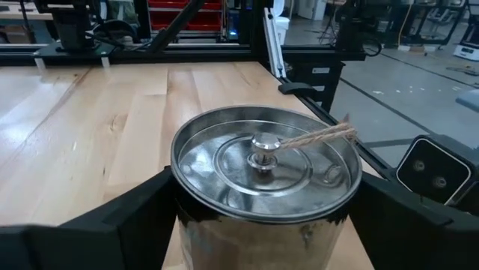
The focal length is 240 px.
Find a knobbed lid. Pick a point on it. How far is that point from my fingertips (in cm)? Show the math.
Where the fingertips would meet: pixel (264, 179), depth ≈ 11.0 cm
Knobbed lid: pixel (263, 183), depth ≈ 8.5 cm
Forward = object depth - fingertip depth = 8.5 - 11.0 = -2.5 cm
Right of the fingertips ≈ -0.2 cm
Down from the fingertips ≈ -0.3 cm
Distance = √(forward² + right² + down²) = √((-2.5)² + (-0.2)² + (-0.3)²) = 2.5 cm
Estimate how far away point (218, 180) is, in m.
0.09
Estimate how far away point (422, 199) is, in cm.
7.2
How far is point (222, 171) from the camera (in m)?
0.09
